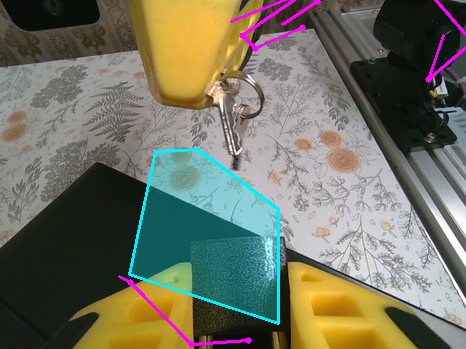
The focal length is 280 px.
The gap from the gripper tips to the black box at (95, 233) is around 77 millimeters.
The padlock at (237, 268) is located 9 millimeters from the end effector's fingertips.
